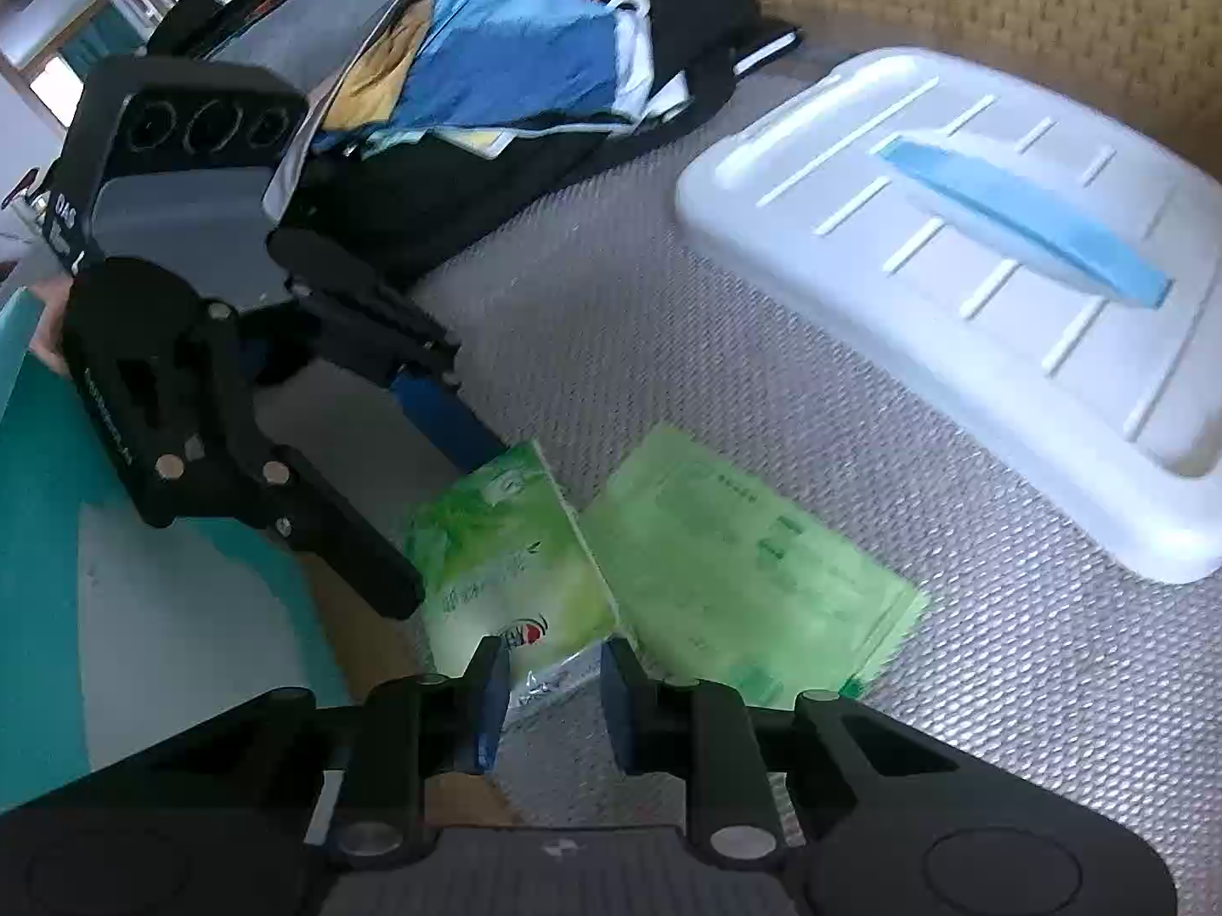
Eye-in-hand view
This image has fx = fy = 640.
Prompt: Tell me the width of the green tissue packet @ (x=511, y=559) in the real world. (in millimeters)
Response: 54 mm.

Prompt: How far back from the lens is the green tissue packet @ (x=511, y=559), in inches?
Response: 7.1 in.

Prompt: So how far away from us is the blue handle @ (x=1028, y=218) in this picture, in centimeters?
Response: 16.8 cm.

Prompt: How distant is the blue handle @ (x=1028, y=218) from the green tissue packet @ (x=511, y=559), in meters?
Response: 0.226 m.

